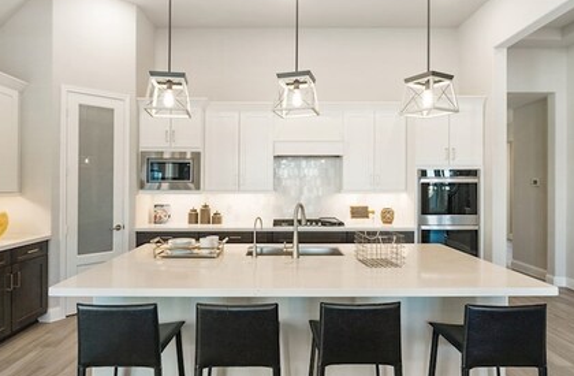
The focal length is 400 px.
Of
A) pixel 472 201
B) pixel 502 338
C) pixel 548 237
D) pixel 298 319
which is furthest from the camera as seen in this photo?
pixel 548 237

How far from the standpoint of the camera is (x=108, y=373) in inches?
99.6

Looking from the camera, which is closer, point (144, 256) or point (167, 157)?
point (144, 256)

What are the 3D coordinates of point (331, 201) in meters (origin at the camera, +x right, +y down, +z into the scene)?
(0.60, 0.19, 5.49)

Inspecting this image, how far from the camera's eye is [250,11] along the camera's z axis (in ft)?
16.6

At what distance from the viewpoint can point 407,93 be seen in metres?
5.40

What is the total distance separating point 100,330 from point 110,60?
3702 mm

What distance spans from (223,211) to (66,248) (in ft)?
6.33

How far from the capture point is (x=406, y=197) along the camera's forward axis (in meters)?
5.37

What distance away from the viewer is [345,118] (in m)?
5.22

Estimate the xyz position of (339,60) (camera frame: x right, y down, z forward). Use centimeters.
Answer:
(74, -179, 566)

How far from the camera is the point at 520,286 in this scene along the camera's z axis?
2103 mm

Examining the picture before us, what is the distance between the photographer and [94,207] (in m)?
4.57

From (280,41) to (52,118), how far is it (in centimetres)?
303

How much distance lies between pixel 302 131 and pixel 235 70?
1350 millimetres

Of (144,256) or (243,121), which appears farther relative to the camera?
(243,121)

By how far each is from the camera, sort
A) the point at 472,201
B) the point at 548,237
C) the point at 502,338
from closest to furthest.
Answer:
the point at 502,338 → the point at 472,201 → the point at 548,237

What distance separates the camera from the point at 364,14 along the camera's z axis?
17.0 ft

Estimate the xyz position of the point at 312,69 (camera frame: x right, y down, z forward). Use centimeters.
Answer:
(35, -167, 564)

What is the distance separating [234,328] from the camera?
1933mm

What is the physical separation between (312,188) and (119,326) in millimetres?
3794

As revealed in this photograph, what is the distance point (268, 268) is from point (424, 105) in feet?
4.91

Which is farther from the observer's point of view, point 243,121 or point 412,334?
point 243,121
